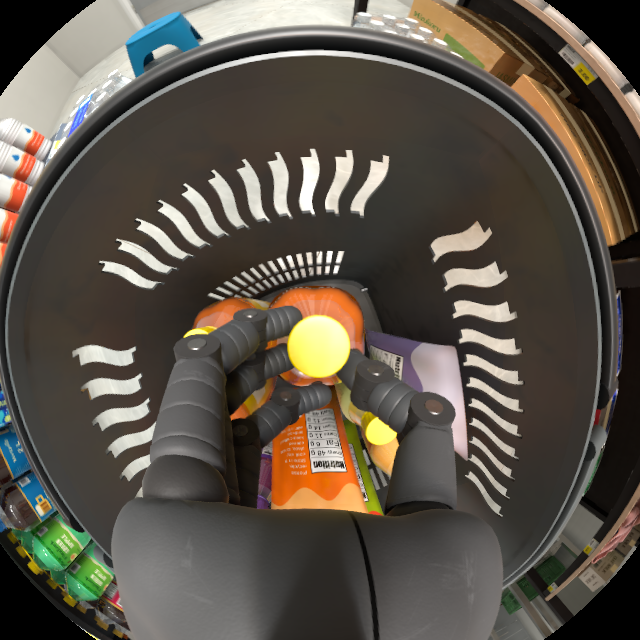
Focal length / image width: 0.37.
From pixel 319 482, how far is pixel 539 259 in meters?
0.286

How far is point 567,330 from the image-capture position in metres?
0.075

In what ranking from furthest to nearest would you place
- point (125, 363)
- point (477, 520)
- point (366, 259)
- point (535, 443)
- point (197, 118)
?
point (125, 363) > point (366, 259) > point (535, 443) > point (197, 118) > point (477, 520)

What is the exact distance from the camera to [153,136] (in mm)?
64

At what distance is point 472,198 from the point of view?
0.354 feet

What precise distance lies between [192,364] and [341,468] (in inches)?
10.17

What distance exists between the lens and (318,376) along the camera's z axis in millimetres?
112

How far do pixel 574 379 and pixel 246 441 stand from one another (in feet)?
0.575

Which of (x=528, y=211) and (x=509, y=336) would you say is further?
(x=509, y=336)

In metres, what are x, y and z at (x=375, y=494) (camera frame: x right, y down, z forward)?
(0.077, 0.241, 0.257)

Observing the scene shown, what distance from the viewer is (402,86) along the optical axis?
5.8 cm

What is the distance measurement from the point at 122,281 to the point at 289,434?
266mm

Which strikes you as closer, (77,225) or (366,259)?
(77,225)

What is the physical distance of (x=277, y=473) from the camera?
24.6cm

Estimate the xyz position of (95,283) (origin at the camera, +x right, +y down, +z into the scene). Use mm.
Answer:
(-161, -26, 112)

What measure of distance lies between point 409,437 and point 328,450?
0.752 ft

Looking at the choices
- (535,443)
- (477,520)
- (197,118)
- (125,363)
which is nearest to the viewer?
(477,520)

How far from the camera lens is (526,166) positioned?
0.204 feet

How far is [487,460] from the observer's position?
162 millimetres

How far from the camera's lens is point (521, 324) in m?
0.111

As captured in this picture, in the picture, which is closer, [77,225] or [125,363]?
[77,225]

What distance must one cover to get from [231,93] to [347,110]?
52 millimetres

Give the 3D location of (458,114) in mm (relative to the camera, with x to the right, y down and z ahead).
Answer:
(61, -91, 62)
